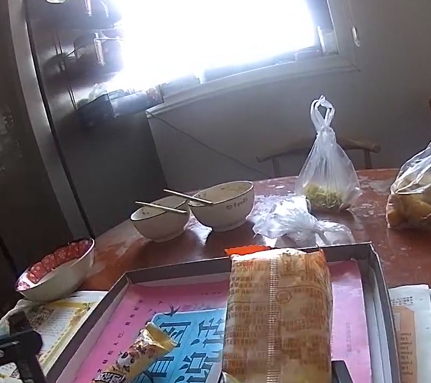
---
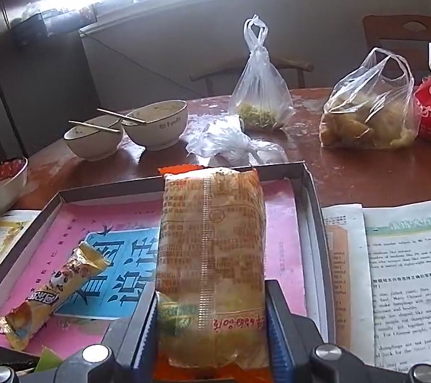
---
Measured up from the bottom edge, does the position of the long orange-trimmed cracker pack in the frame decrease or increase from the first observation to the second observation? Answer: increase
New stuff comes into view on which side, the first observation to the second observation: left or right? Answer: right
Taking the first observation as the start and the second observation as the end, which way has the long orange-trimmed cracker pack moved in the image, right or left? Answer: left
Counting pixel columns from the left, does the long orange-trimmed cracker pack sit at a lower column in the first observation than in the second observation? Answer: no
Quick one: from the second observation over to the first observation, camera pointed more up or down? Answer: up
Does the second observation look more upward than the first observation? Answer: no
